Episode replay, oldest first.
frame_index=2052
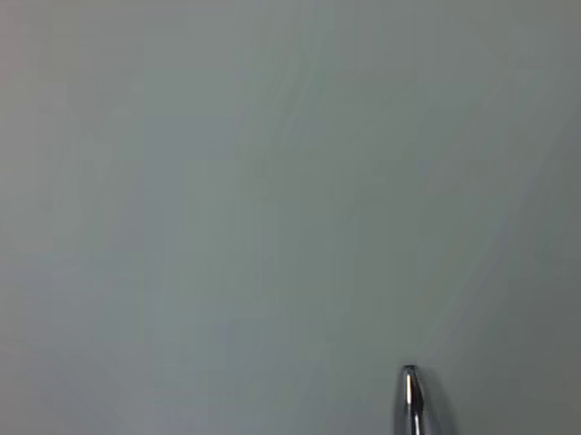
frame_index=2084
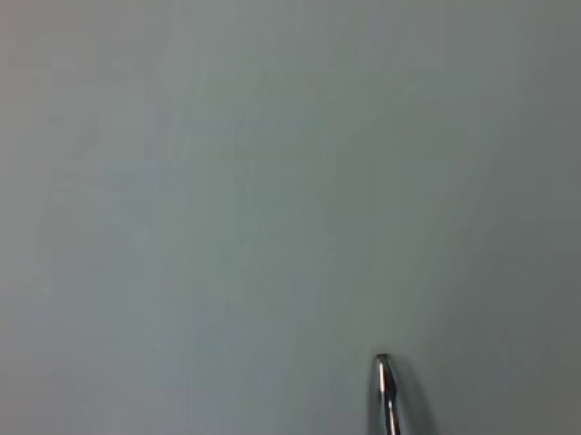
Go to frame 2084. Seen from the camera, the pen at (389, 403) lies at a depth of 7.3 inches.
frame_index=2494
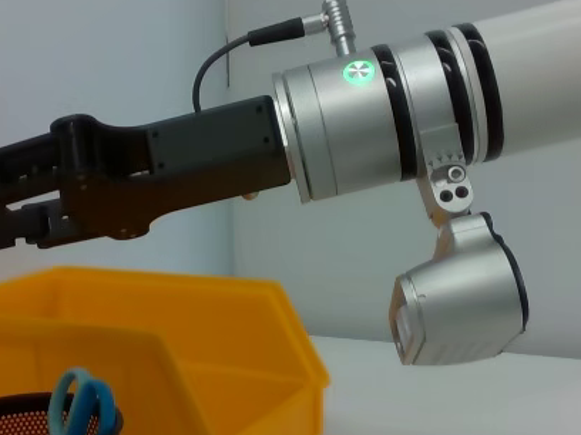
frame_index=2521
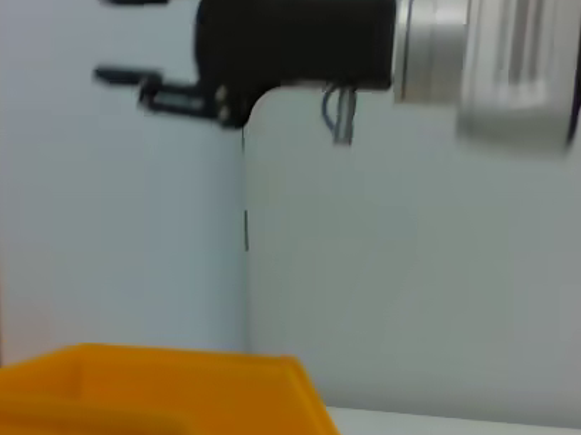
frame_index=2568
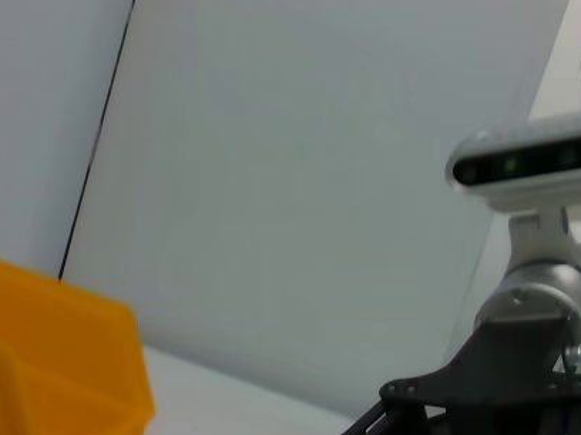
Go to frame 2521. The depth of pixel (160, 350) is 24.2 inches.
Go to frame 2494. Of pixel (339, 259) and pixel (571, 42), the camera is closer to pixel (571, 42).
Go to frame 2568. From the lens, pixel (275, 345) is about 34.5 inches away.
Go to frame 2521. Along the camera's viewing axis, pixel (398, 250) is 35.0 inches out.
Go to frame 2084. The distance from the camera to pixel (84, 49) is 7.1 inches.
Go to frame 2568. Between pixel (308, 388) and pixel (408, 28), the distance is 14.3 inches.
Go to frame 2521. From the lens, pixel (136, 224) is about 29.0 inches away.
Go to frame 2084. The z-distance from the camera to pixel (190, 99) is 7.2 inches.
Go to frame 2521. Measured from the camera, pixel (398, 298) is 35.2 inches away.
